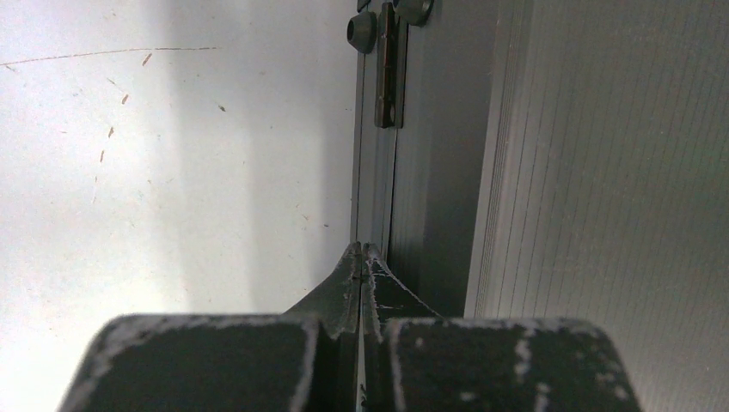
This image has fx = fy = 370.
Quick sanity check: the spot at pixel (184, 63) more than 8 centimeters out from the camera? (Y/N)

Y

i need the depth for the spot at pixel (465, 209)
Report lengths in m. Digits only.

0.101

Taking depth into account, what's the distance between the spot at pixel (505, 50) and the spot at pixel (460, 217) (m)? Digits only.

0.044

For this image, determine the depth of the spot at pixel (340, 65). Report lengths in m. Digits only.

0.180

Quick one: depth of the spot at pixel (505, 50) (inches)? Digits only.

3.5

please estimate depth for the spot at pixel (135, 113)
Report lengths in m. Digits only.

0.158

